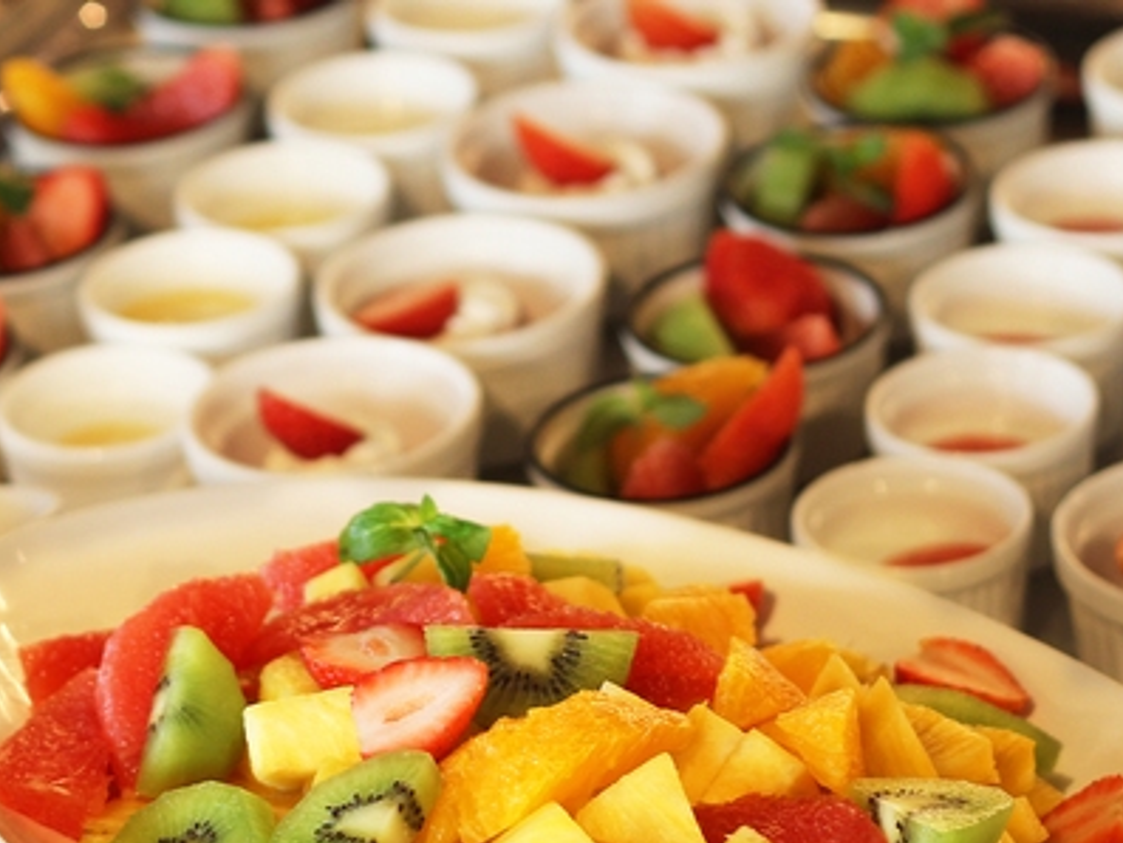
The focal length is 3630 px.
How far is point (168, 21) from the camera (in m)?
1.412
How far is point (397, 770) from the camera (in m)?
0.838
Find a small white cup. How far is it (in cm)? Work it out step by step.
Position in the image: (346, 394)
Opposite edges: (190, 420), (479, 403)
Apparent size = √((479 − 190)² + (420 − 403)²) = 289 px
Real size ≈ 9.1 cm
Distance = focal length × real size / apparent size = 3630 × 9.1 / 289 = 114.3 cm
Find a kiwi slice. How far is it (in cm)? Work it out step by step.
Position in the image: (536, 663)
Opposite edges: (425, 652), (629, 663)
Apparent size = √((629 − 425)² + (663 − 652)²) = 204 px
Real size ≈ 4.9 cm
Distance = focal length × real size / apparent size = 3630 × 4.9 / 204 = 87.2 cm
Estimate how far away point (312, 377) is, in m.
1.154
